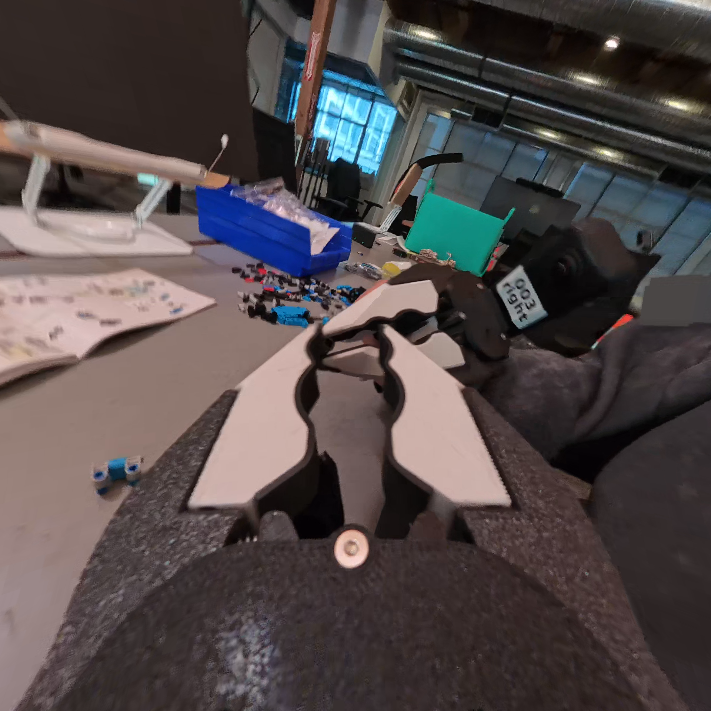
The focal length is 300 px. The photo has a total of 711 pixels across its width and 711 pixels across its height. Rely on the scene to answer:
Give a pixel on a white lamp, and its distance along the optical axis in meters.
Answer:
(77, 238), 0.439 meters

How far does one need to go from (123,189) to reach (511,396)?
12.766 ft

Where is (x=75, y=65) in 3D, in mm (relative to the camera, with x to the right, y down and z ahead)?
(-315, -326, 335)

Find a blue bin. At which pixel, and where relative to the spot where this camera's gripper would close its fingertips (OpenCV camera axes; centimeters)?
(261, 234), offset (-18.7, -22.7, 44.5)

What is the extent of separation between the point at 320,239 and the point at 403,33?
19.453 feet

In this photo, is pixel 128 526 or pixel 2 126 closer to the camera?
pixel 128 526

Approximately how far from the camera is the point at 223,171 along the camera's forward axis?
0.507 meters

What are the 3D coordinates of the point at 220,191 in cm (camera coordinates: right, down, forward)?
(-26.4, -32.1, 58.4)

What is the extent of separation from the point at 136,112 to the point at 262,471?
0.539 meters

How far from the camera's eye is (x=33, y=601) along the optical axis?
0.135 metres

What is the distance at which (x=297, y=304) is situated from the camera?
1.654ft

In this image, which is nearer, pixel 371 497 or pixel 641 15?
pixel 371 497

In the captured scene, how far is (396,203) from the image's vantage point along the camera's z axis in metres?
1.603

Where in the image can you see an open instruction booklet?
[77,315]

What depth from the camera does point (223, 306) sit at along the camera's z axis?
41.7 centimetres

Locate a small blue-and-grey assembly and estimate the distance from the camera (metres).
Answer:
(115, 471), 0.183 metres

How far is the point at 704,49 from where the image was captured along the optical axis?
235.6 cm

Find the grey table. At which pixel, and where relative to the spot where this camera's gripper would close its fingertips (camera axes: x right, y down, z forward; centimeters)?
[154, 384], offset (-17.6, 4.0, 10.9)

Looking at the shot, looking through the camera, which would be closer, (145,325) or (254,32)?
(145,325)

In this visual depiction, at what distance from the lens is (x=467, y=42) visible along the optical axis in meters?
4.247

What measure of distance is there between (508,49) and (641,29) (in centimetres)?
233.1

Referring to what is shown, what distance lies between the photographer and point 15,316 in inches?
10.49
